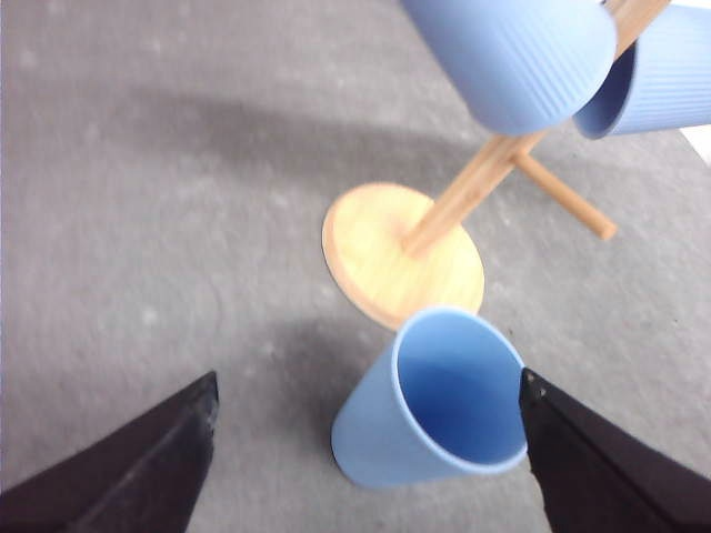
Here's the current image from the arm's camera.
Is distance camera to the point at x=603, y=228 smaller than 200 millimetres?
No
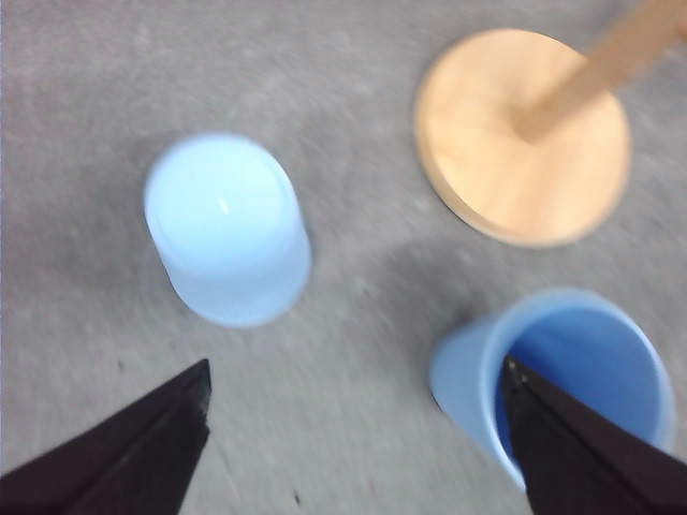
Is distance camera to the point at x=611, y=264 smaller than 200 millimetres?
No
